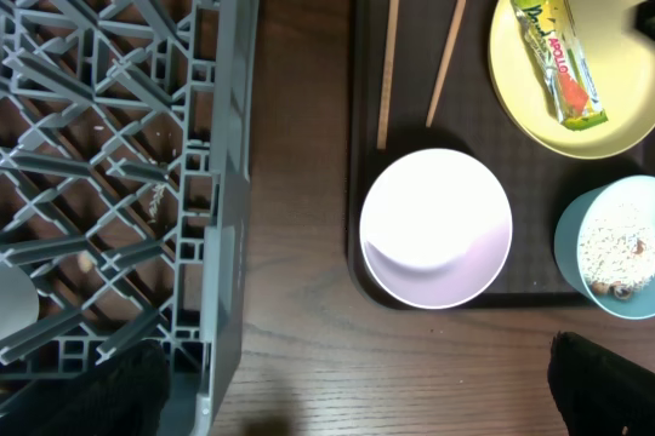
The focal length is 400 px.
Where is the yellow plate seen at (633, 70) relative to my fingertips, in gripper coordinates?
26.2 cm right; 3.7 cm up; 31.7 cm forward
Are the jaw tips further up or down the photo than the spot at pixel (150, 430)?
Up
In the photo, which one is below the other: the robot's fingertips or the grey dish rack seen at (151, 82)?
The robot's fingertips
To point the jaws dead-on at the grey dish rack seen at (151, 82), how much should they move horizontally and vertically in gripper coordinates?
12.7 cm left; 4.1 cm up
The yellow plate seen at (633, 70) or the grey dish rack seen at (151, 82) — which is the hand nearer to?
The grey dish rack
